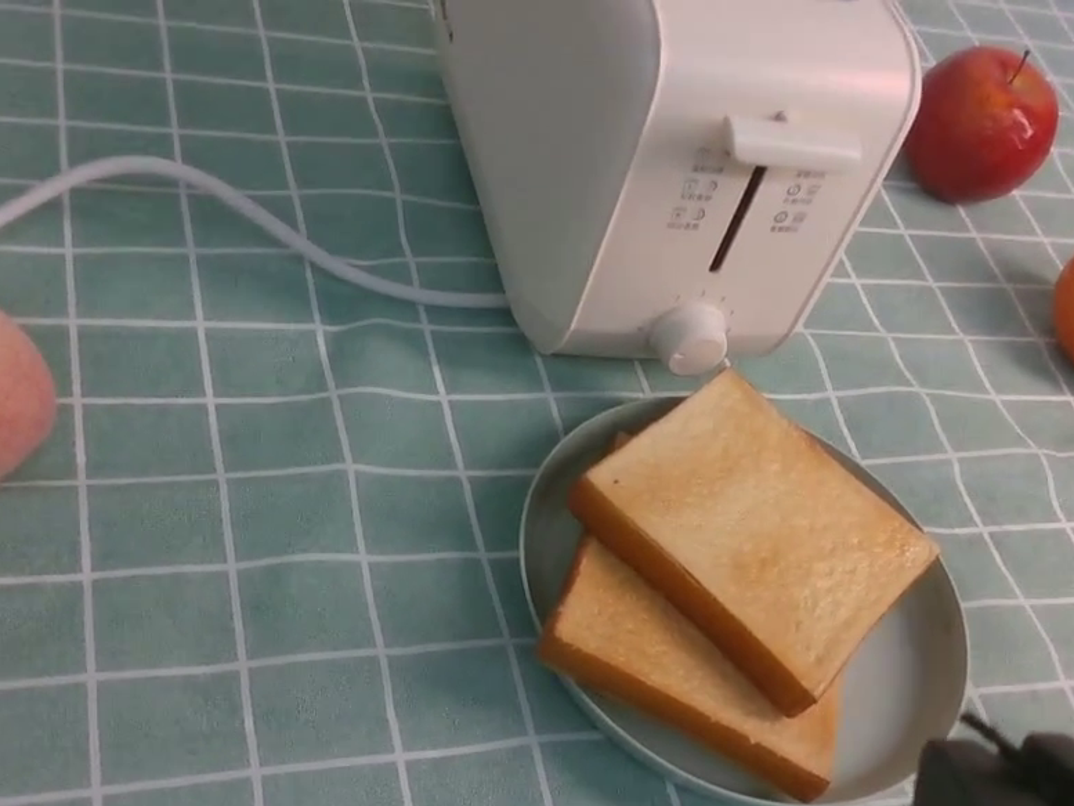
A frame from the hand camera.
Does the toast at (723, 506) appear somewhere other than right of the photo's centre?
no
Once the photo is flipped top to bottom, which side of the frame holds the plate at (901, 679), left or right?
right
